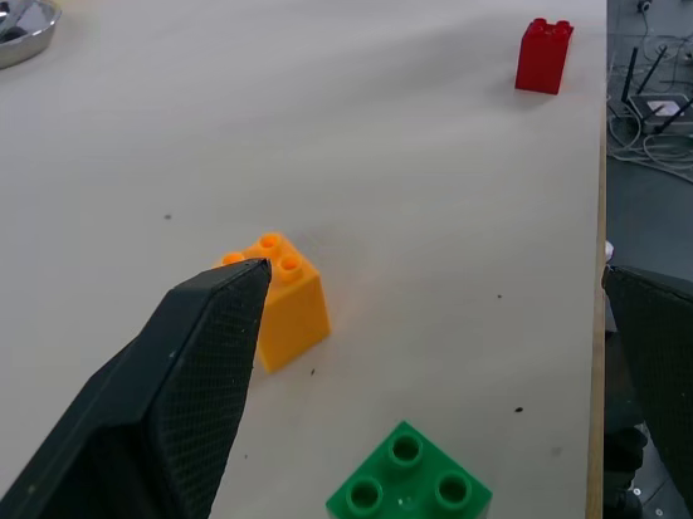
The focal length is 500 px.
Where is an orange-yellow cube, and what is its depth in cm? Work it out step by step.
Location: (294, 322)
Edges: (258, 240), (304, 351)
Size in pixels = √((304 - 258)² + (351 - 240)²) = 120 px
Actual size ≈ 4.8 cm
Depth = focal length · actual size / size in pixels = 500 · 4.8 / 120 = 20.0 cm
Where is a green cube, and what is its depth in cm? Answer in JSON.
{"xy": [409, 498], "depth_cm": 12.3}
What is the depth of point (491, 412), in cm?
17.5
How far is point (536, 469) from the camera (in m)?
0.16
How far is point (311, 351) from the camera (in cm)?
19.9
